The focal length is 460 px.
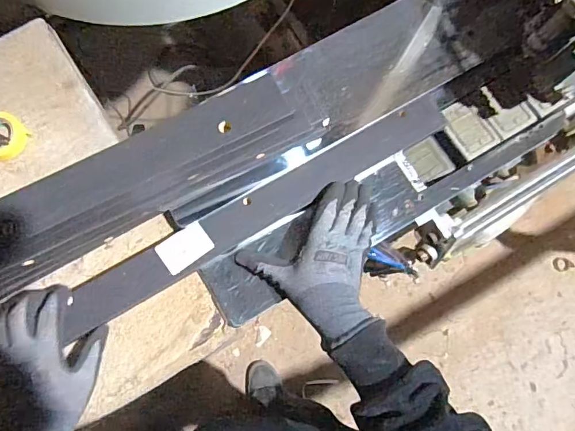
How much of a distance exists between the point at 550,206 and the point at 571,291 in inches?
11.60

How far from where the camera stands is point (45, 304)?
0.472 metres

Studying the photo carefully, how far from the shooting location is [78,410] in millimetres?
460

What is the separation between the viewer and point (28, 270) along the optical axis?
47.7 centimetres

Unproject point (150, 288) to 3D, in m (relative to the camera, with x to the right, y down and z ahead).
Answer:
(-0.160, 0.085, 0.522)

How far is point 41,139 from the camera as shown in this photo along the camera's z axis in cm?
57.3

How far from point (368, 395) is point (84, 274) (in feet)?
1.150

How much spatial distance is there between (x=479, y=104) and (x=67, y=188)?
536 mm

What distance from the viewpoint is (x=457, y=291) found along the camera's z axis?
5.133 ft

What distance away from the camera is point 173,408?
1379mm

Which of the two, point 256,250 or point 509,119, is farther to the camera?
point 509,119

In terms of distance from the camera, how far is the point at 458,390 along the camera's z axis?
1.512 m

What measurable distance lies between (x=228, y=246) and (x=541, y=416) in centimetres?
146.8

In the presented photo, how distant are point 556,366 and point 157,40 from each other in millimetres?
1757

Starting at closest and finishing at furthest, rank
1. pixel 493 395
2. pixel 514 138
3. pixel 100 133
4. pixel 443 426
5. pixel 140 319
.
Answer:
pixel 443 426 < pixel 140 319 < pixel 100 133 < pixel 514 138 < pixel 493 395

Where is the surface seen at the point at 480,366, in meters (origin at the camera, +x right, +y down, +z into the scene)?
(0.624, 0.494, 1.550)

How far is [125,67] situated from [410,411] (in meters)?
1.469

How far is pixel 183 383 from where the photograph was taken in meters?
1.400

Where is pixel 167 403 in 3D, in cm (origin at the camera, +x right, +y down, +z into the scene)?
(-37.0, 57.6, 138.0)

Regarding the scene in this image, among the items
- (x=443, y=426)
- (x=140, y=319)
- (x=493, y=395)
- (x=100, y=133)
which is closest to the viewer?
(x=443, y=426)

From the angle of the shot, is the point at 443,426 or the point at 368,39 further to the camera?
the point at 368,39

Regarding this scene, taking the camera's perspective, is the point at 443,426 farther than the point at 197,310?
No

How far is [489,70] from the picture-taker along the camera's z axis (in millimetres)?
646
